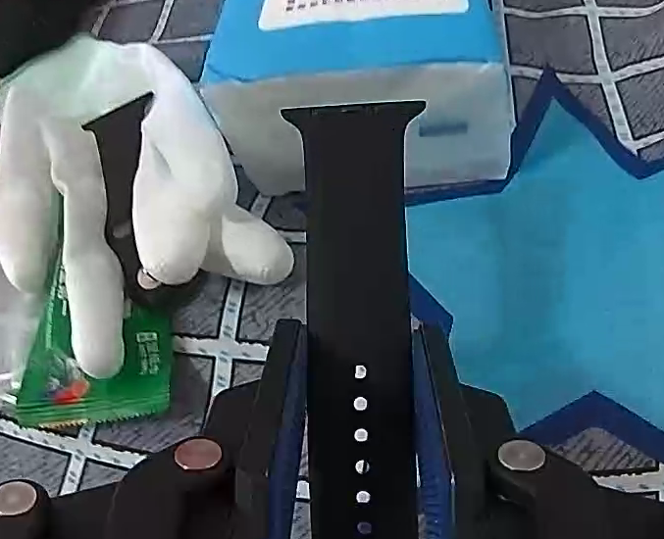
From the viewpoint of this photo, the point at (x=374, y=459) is 0.112 meters away.
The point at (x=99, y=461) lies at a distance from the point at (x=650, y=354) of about 0.162 meters.
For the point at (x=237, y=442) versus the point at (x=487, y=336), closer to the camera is the point at (x=237, y=442).
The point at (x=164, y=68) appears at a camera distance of 0.209 meters.
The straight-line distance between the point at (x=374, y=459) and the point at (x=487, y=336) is 0.066 meters.
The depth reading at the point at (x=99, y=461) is 0.171 meters.
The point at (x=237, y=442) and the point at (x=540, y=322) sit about 0.104 meters from each other.
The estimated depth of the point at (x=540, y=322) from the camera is 0.162 meters.
